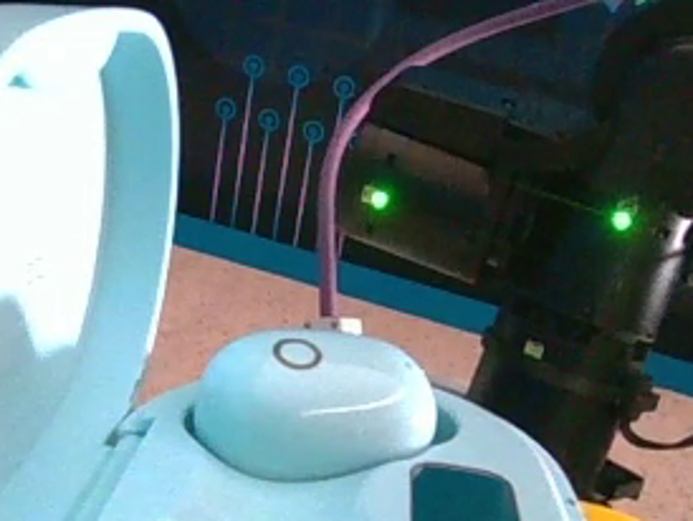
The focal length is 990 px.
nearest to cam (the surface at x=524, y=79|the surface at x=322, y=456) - The surface at x=322, y=456
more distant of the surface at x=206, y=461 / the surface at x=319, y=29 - The surface at x=319, y=29
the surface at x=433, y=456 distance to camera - 9.2 cm
